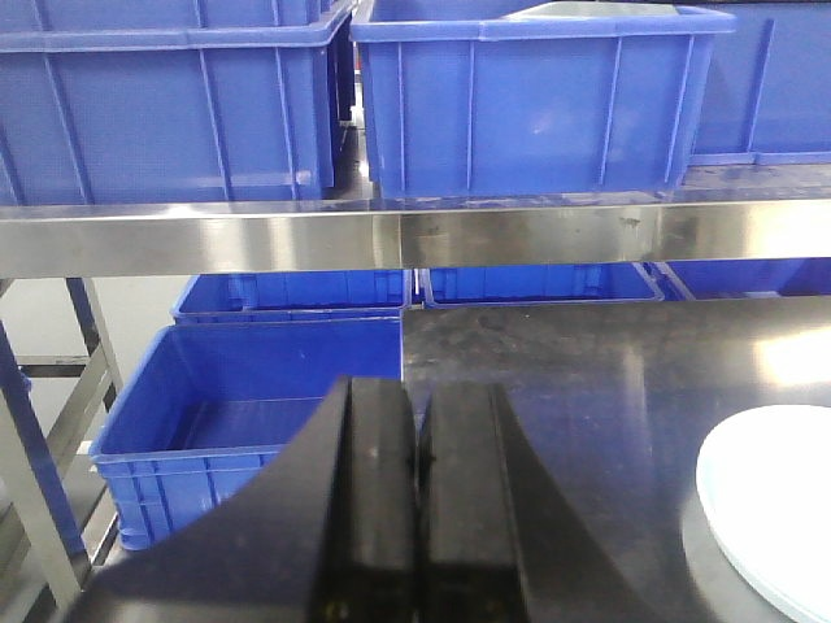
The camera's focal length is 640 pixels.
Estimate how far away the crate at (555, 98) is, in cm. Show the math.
Real span ~ 31.9 cm
Endpoints: (364, 98), (700, 98)
Span in the image = 700 - 364 = 336 px
Distance from the camera = focal length * real span / span in the image = 640 * 31.9 / 336 = 60.8 cm
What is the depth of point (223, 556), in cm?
6.5
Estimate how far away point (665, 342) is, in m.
0.575
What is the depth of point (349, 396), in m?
0.109
